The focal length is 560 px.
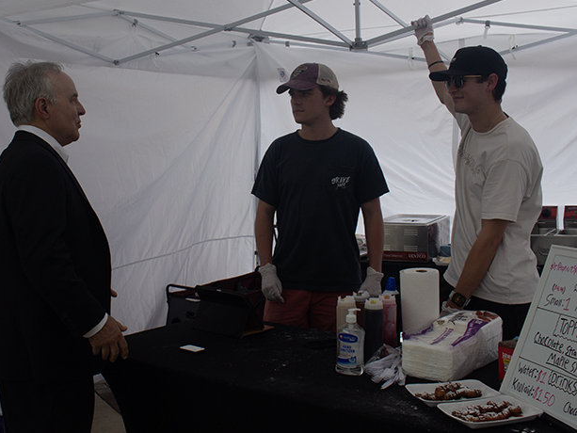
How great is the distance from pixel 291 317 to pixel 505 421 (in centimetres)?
126

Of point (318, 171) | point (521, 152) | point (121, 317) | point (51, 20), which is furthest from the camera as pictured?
point (121, 317)

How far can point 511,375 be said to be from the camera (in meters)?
1.43

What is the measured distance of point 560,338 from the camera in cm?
137

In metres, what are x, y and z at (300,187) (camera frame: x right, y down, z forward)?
(0.05, -0.13, 2.46)

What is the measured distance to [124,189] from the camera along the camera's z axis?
3.68 metres

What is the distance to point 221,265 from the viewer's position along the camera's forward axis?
477 centimetres

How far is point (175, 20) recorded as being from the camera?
3.49m

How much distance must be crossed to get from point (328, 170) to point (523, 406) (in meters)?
1.32

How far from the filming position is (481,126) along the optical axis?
2006mm

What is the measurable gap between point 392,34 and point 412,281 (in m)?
2.29

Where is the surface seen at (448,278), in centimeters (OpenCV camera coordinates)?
(60, 23, 217)

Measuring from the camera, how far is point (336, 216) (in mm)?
2458

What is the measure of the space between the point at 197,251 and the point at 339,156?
2.29m

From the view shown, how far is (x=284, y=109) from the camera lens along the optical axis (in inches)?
195

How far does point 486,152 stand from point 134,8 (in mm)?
2467

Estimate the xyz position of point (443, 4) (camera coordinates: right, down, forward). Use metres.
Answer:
(1.05, -1.45, 3.94)

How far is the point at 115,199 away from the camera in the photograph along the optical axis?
3.61 meters

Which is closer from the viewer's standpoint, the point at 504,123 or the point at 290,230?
the point at 504,123

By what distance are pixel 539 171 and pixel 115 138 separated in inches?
102

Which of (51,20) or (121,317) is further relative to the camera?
(121,317)

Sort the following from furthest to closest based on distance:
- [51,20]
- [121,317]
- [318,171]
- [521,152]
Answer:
[121,317], [51,20], [318,171], [521,152]

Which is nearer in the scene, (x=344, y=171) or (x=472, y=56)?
(x=472, y=56)
